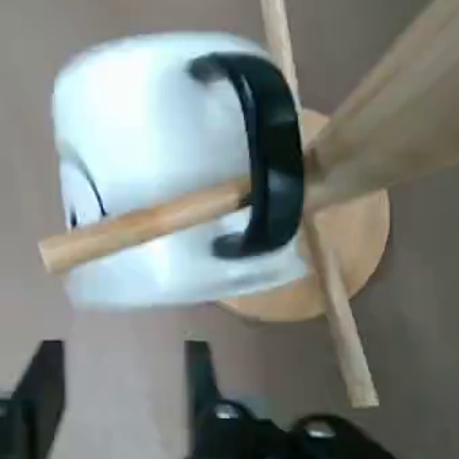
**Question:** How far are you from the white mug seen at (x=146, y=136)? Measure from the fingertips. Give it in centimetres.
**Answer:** 6.9 centimetres

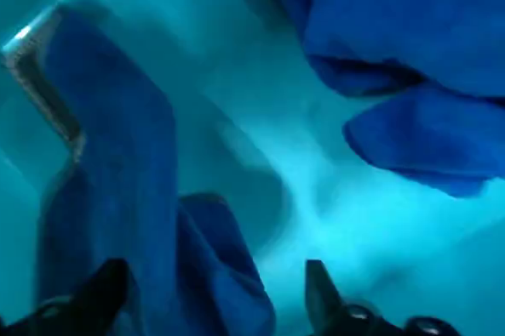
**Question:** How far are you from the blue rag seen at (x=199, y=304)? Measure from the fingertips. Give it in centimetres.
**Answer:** 3.3 centimetres

